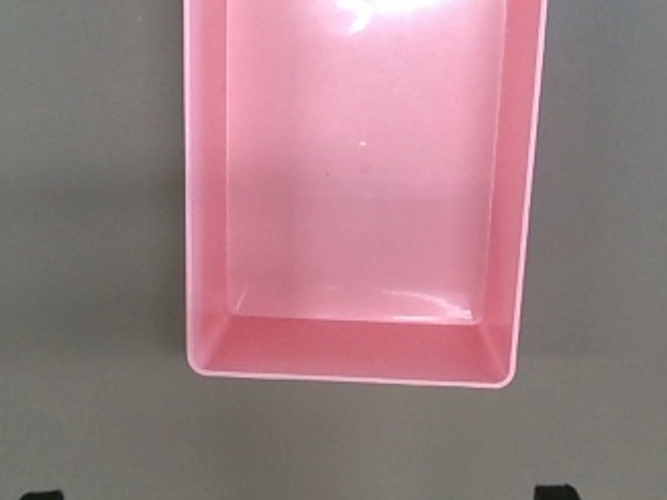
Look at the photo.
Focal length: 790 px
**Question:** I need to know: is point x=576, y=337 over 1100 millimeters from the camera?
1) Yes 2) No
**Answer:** 2)

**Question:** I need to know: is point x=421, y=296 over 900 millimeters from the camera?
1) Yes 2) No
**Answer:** 2)

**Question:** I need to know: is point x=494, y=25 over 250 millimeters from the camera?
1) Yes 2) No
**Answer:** 1)

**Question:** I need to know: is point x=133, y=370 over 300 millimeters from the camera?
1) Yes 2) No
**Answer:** 1)

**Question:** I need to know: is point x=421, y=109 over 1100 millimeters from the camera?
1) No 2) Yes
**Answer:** 1)

